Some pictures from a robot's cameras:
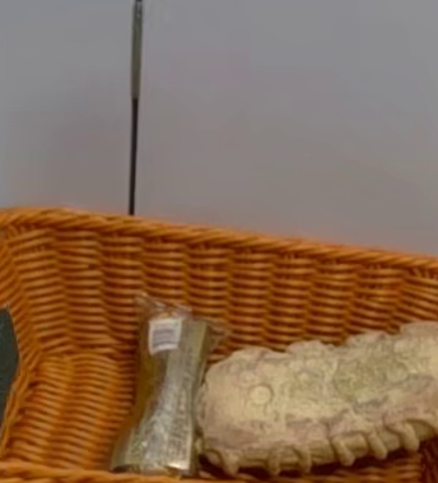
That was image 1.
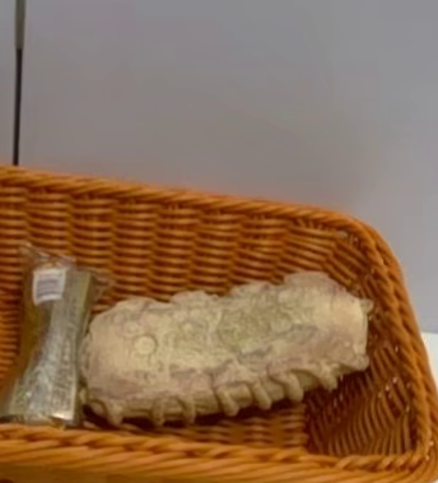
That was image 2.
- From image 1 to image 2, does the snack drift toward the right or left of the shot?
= left
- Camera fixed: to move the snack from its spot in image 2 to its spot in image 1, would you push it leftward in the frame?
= no
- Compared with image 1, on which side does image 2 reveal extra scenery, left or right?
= right
